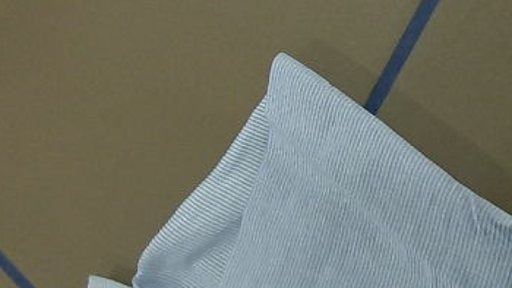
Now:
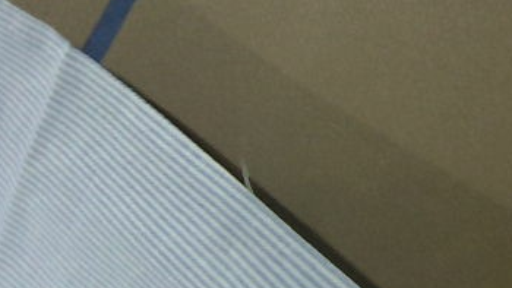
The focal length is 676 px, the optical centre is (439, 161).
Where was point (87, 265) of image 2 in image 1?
[384, 225]
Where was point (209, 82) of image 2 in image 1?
[458, 112]
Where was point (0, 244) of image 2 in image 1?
[324, 215]
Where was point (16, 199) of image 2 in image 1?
[336, 186]
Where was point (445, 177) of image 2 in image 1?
out of view
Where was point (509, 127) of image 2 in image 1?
out of view
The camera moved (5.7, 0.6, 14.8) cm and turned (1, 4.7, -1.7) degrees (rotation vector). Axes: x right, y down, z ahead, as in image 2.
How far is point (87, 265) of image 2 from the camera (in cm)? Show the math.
Match in image 1: (384, 225)
Lens distortion: small
Without the rotation = (384, 225) rotated by (-1, -4.7, 1.7) degrees = (325, 235)
Disparity in x = 325 - 87 = 238 px
Pixels from centre = 325 - 439 = -114 px
Depth = (focal length × move right - pixels from centre × move ahead) / disparity = (676 × 5.7 - (-114) × 14.8) / 238 = (3853.2 - (-1687.2)) / 238 = 5540.4 / 238 = 23.3 cm
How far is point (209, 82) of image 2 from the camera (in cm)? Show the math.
Match in image 1: (458, 112)
Lens distortion: small
Without the rotation = (458, 112) rotated by (-1, -4.7, 1.7) degrees = (404, 124)
Disparity in x = 404 - 209 = 195 px
Pixels from centre = 404 - 439 = -35 px
Depth = (focal length × move right - pixels from centre × move ahead) / disparity = (676 × 5.7 - (-35) × 14.8) / 195 = (3853.2 - (-518)) / 195 = 4371.2 / 195 = 22.4 cm
